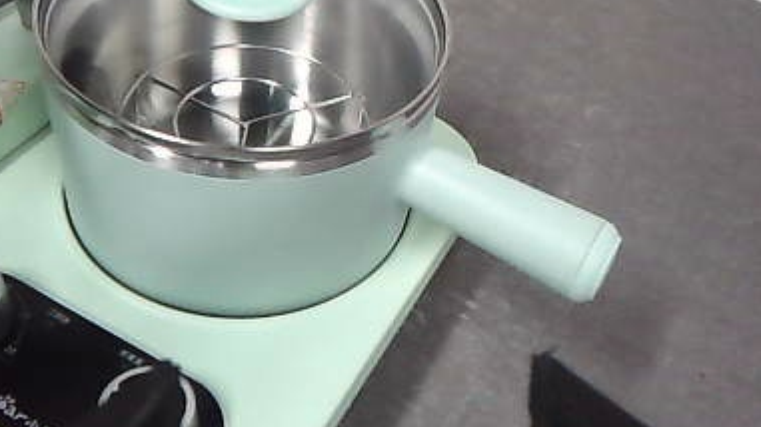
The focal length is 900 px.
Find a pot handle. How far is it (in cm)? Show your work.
Position in the image: (540, 234)
Edges: (413, 160), (607, 271)
Apparent size = sqrt((607 - 413)^2 + (271 - 160)^2) = 224 px
Actual size: about 8.1 cm
Distance = focal length * actual size / apparent size = 900 * 8.1 / 224 = 32.5 cm
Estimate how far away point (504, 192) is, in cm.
33.0
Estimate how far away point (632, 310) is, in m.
0.451
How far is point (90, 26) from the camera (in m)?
0.355
